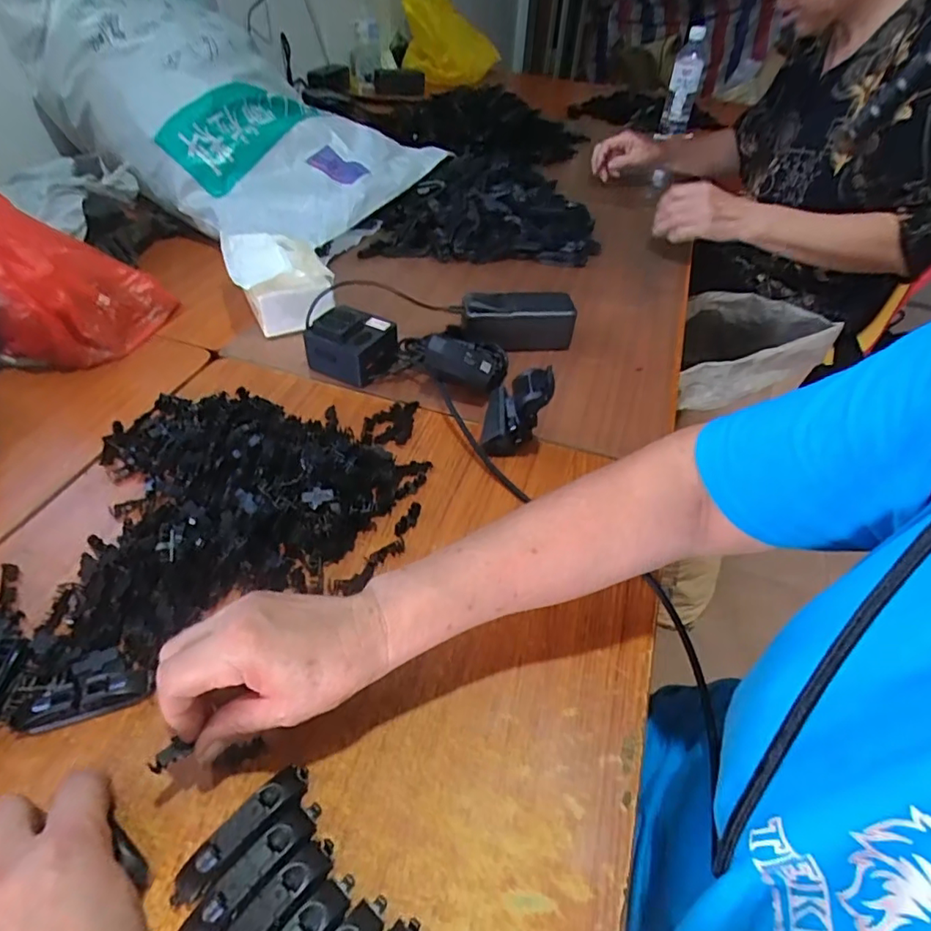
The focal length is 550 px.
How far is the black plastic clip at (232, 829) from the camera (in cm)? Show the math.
Edge pixels: (170, 898), (306, 771)
True size ≈ 10.3 cm
Size in the image = √((306 - 170)² + (898 - 771)²) = 186 px
Distance = focal length · true size / size in the image = 550 · 10.3 / 186 = 30.5 cm
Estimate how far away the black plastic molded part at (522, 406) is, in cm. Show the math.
Edge pixels: (536, 368), (490, 456)
True size ≈ 9.4 cm
Size in the image = √((536 - 490)² + (456 - 368)²) = 99 px
Distance = focal length · true size / size in the image = 550 · 9.4 / 99 = 52.2 cm
